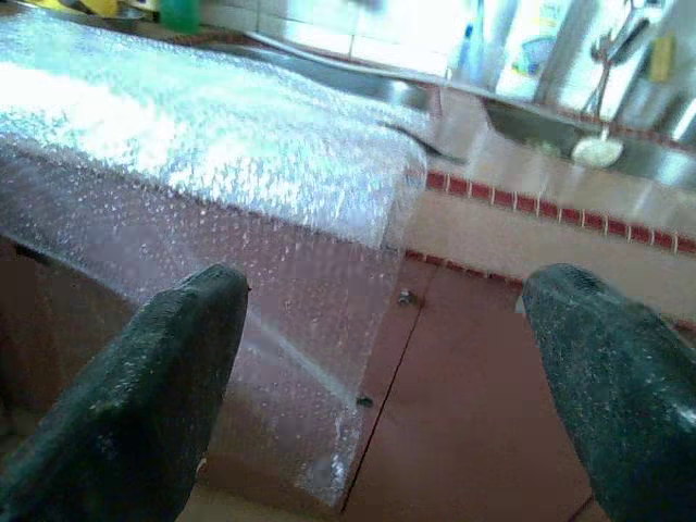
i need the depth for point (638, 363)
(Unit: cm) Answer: 6 cm.
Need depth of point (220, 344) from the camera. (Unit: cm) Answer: 8 cm.
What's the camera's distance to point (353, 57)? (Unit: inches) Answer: 34 in.
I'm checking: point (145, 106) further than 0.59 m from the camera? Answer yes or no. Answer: No.
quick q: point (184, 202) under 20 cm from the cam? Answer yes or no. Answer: No.
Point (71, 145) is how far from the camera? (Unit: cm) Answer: 38 cm.
